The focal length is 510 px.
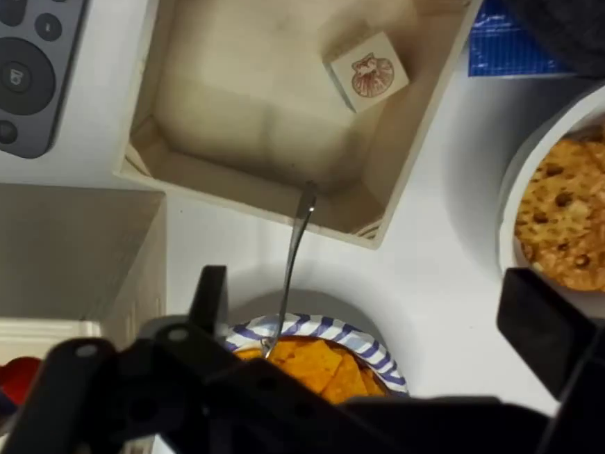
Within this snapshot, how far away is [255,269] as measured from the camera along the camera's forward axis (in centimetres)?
31.5

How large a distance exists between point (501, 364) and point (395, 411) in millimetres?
296

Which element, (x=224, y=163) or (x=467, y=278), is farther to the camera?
(x=467, y=278)

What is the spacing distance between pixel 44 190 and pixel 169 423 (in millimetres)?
206

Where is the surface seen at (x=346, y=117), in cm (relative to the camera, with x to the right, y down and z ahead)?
(2.4, -6.1, 28.4)

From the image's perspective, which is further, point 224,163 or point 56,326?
point 224,163

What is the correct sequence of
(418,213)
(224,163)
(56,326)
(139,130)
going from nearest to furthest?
(56,326), (139,130), (224,163), (418,213)

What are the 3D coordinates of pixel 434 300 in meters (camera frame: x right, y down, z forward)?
(0.084, 0.047, 0.335)

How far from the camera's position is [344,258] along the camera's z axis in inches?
12.51

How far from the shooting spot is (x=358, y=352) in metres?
0.304

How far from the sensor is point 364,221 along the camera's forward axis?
248 mm

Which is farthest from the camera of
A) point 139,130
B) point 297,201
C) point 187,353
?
point 297,201

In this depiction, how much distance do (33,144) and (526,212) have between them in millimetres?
276

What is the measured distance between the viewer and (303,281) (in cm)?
32.1

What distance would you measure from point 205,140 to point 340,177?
79mm

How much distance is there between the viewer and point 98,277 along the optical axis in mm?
188

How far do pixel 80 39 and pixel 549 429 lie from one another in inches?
10.44

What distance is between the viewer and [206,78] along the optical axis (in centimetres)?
26.9

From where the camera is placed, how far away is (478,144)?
0.299 metres

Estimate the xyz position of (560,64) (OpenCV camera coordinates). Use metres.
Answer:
(0.123, -0.078, 0.255)

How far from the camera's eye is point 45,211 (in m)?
0.246

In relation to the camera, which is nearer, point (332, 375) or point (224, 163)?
point (224, 163)

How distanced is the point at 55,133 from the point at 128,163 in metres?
0.082
